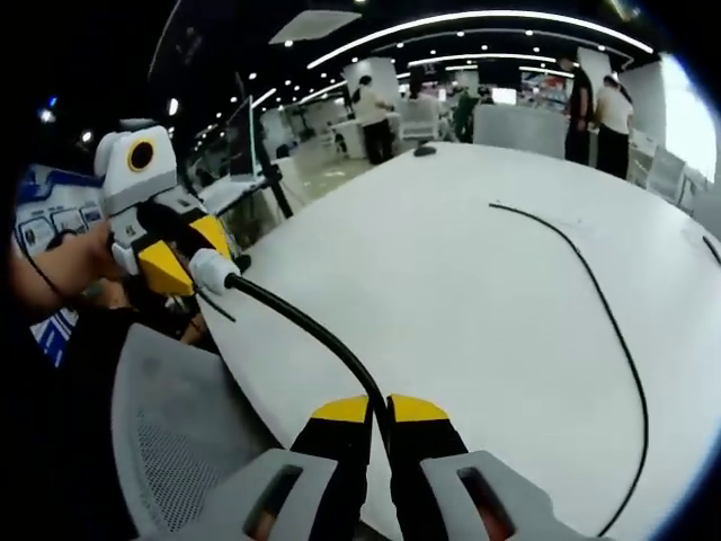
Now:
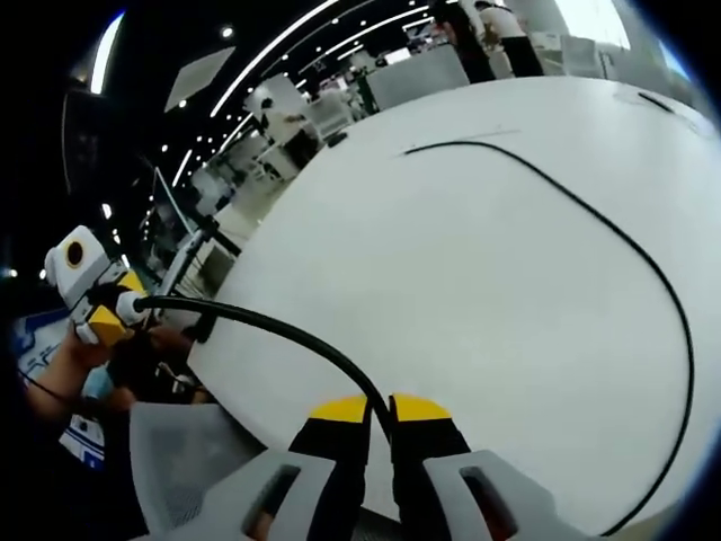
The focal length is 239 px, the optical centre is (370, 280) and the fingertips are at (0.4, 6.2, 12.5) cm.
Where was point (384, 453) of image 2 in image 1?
[382, 453]
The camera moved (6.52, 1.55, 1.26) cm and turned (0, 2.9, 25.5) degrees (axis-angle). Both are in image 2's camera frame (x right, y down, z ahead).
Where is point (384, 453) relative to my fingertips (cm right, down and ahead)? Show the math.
In image 1: (382, 453)
Lens distortion: too large to triangulate
Depth ≈ 16.0 cm
Right of the camera ≈ 1.1 cm
Down from the camera ≈ 14.4 cm
From the fingertips = (right, down, depth) - fingertips = (1.1, 14.4, 16.0) - (0.4, 6.2, 12.5) = (0.7, 8.2, 3.5) cm
Would the fingertips close on that exact spot? no
